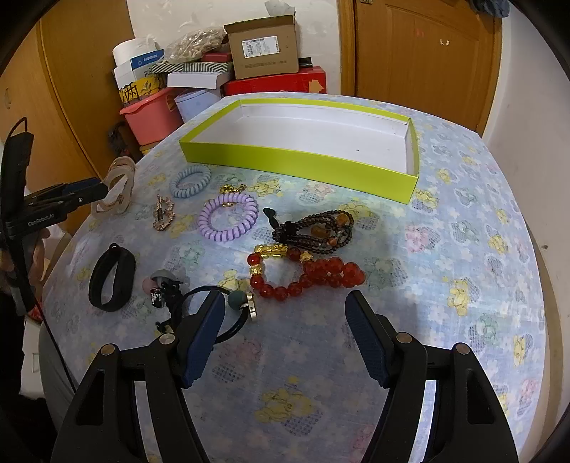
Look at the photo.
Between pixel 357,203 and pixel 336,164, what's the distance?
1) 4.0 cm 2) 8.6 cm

1) 4.0 cm

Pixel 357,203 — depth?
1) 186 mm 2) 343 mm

1) 186 mm

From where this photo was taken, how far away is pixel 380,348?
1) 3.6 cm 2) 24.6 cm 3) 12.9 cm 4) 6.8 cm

4) 6.8 cm

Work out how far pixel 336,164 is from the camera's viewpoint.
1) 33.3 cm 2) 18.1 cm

2) 18.1 cm

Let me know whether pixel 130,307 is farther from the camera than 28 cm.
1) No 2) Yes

1) No

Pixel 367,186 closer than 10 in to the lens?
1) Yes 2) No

1) Yes

